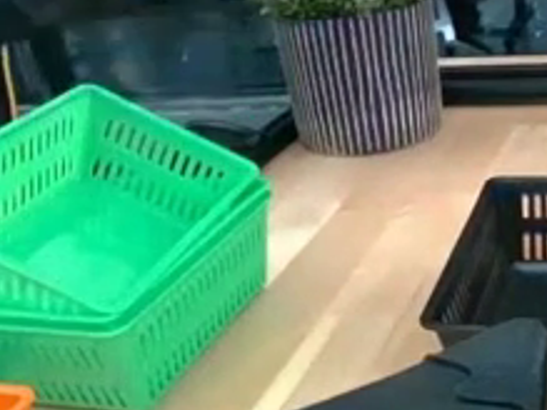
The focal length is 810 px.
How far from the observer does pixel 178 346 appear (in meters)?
0.44

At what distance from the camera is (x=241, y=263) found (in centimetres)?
47.6

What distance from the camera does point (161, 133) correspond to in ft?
1.68

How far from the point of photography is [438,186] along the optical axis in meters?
0.59

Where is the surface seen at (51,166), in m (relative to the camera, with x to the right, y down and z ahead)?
(-0.126, -0.023, 0.527)

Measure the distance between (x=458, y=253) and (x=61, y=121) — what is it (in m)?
0.27

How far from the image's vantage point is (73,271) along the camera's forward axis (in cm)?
50.1

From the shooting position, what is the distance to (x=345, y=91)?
2.159 feet

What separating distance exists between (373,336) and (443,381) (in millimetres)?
372

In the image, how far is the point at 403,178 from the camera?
2.032ft

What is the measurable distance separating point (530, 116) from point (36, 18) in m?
0.42

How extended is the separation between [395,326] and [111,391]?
144 mm

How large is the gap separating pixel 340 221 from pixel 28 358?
226 mm

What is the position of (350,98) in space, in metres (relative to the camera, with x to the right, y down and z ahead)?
(0.064, -0.086, 0.661)

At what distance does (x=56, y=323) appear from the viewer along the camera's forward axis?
0.40m

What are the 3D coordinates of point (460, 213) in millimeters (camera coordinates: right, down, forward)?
(128, 6, 544)

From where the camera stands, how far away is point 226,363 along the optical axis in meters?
0.44

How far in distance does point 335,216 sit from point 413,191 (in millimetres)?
63
